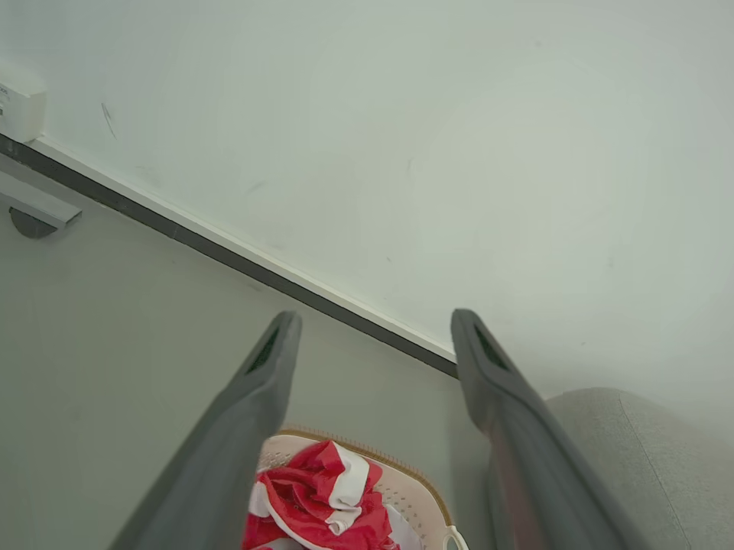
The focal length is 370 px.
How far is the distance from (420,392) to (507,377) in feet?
2.585

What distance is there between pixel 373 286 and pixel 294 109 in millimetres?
366

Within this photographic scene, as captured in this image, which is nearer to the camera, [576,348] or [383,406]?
[383,406]

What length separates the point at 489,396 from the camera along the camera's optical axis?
0.255 ft

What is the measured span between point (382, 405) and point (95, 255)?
0.592 meters

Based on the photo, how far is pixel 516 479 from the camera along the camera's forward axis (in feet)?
0.212

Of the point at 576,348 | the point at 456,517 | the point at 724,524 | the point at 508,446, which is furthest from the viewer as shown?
the point at 576,348

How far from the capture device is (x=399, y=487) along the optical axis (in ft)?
1.639

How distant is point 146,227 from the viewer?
73.8 cm

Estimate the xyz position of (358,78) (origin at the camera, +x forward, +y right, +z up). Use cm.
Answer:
(56.9, -1.3, 29.6)

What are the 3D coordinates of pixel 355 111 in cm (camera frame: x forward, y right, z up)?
(59.7, -1.9, 25.7)

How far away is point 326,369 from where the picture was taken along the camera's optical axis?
2.398ft

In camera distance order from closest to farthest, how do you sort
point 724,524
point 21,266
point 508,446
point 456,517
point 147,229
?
point 508,446, point 724,524, point 21,266, point 456,517, point 147,229

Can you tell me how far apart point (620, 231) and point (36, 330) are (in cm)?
95.0

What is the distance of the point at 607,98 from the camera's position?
553 mm

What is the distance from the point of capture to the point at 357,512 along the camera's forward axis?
16.46 inches

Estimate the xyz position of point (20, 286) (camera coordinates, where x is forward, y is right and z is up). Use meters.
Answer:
(0.532, -0.512, -0.017)

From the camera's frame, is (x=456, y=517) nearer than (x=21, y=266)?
No

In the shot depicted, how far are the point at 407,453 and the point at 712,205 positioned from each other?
695 millimetres

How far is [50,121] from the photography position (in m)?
0.642

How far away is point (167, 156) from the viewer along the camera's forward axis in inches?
26.13

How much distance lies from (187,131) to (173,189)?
0.397 feet

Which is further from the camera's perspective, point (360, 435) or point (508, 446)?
point (360, 435)
